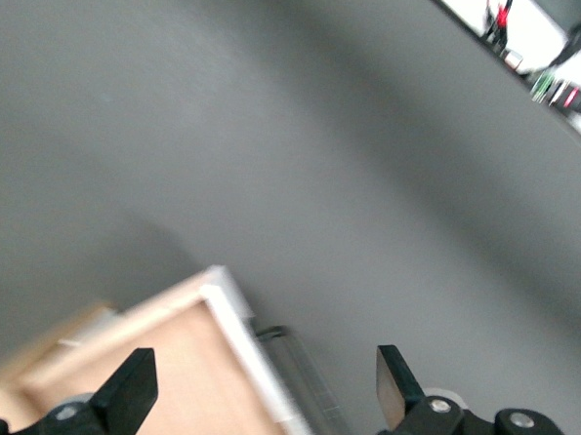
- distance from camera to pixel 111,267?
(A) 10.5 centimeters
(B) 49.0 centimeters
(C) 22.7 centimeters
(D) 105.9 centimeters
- (B) 49.0 centimeters
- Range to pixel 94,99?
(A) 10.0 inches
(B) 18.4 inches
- (B) 18.4 inches
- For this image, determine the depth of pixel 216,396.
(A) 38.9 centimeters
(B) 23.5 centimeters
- (A) 38.9 centimeters
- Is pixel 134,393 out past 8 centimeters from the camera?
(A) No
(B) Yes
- (B) Yes
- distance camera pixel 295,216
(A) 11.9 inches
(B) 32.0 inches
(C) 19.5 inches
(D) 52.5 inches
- (C) 19.5 inches
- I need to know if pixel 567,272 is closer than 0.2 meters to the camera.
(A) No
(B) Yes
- (A) No
